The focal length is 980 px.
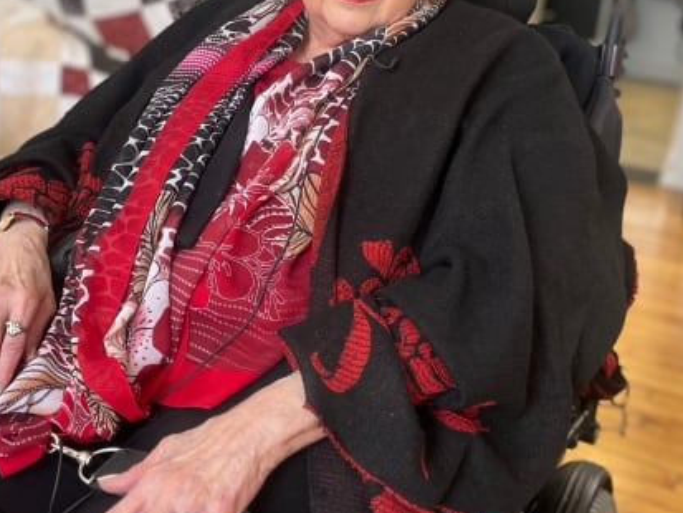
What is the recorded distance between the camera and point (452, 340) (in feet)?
2.82

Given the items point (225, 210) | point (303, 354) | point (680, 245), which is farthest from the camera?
point (680, 245)

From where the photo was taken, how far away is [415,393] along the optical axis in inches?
33.9

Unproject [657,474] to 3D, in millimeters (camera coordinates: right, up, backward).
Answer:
(617, -424, -1991)

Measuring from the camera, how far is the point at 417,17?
1.07 m

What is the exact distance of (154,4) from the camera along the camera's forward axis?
269 cm

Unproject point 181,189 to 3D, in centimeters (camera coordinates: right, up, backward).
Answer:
(-17, 7, -103)

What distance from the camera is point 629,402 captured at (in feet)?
7.37

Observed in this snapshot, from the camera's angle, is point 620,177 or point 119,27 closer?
point 620,177

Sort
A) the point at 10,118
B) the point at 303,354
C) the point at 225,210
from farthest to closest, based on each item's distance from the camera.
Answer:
1. the point at 10,118
2. the point at 225,210
3. the point at 303,354

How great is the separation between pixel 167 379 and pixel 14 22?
165cm

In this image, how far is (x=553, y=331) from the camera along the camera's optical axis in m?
0.91

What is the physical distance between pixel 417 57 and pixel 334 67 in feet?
0.29

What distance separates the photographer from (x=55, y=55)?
2.36 meters

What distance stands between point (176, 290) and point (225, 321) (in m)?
0.07

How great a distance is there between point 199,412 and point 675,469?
136 centimetres

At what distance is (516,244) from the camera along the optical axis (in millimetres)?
888

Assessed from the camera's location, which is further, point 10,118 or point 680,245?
point 680,245

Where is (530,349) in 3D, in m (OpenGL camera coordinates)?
(0.17, -0.08, -0.88)

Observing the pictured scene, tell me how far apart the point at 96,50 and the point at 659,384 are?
1.61 m

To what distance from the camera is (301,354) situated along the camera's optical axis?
859mm

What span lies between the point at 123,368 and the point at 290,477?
0.67 ft
